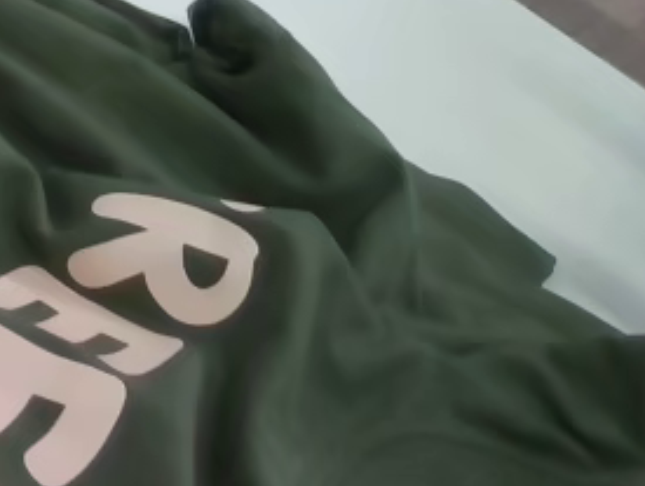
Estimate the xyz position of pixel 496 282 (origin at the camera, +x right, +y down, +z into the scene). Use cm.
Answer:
(6.3, 1.5, 52.2)

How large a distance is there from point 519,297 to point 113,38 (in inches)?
6.91

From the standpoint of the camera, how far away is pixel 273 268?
0.400m

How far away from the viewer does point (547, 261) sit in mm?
566

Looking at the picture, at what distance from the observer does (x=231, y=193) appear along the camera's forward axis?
1.565 ft

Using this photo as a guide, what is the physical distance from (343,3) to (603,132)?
0.157 metres

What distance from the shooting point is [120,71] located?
0.491 metres

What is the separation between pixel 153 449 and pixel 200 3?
22.7 cm

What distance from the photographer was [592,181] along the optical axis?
26.98 inches

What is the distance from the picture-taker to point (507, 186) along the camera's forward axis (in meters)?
0.626

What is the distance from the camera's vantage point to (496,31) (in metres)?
0.807

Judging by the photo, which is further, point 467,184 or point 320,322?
point 467,184

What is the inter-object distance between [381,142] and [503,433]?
0.110m

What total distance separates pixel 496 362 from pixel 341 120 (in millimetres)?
97

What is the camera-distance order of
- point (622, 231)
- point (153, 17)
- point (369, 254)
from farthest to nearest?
point (622, 231)
point (153, 17)
point (369, 254)

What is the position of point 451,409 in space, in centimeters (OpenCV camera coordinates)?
(3.9, 5.0, 43.7)

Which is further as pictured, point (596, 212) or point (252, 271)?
point (596, 212)

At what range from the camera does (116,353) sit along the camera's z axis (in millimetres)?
381

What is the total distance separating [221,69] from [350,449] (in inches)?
6.78

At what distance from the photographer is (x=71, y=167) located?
43.6 centimetres

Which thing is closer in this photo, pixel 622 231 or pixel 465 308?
pixel 465 308

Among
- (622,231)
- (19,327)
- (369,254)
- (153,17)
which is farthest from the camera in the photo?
(622,231)

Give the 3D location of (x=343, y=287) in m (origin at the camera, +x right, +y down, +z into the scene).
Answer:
(0.006, 0.013, 0.416)
